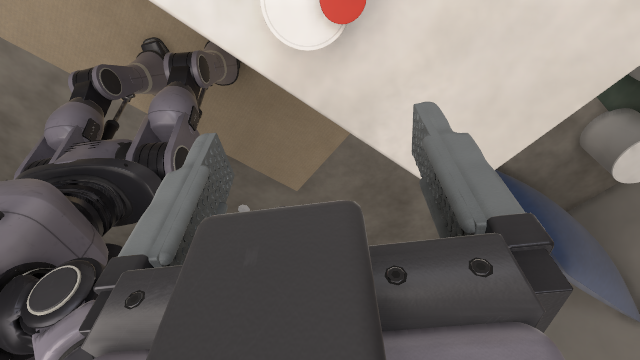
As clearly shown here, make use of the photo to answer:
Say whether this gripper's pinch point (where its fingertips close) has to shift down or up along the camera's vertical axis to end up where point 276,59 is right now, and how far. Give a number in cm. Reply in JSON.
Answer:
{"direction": "up", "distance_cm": 19.1}

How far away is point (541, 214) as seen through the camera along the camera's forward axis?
1466 millimetres

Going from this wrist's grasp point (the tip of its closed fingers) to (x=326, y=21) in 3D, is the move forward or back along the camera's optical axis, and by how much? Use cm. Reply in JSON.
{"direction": "forward", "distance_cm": 27.4}

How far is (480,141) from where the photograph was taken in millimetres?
654

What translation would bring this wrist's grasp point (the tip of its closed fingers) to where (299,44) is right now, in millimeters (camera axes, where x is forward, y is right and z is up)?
(293, -28, 178)

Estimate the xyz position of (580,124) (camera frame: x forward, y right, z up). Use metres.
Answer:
(1.591, 1.338, 0.285)

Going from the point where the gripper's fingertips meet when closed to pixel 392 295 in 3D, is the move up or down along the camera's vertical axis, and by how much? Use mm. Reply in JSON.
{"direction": "down", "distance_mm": 43}

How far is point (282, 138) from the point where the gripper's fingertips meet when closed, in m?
1.49

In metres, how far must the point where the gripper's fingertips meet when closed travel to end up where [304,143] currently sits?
1.50

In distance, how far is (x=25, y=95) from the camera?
57.68 inches

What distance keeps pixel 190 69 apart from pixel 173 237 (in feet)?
3.05

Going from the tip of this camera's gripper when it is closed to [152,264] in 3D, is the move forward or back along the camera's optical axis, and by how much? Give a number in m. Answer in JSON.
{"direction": "back", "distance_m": 0.060}

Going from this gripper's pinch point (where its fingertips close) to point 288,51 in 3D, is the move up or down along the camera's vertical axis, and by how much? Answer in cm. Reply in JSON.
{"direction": "up", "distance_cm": 20.2}

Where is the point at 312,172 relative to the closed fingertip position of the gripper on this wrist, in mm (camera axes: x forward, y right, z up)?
(1612, -41, 24)

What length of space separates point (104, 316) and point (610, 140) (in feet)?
6.57

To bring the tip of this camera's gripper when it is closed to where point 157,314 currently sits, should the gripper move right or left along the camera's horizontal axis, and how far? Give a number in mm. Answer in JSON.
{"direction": "left", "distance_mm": 35}

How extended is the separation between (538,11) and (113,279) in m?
0.65

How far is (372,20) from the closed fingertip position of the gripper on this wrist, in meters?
0.43

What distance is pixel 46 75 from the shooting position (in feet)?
4.61

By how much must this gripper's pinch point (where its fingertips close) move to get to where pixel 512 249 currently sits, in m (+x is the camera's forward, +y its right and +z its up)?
(-0.079, 0.050, -0.037)
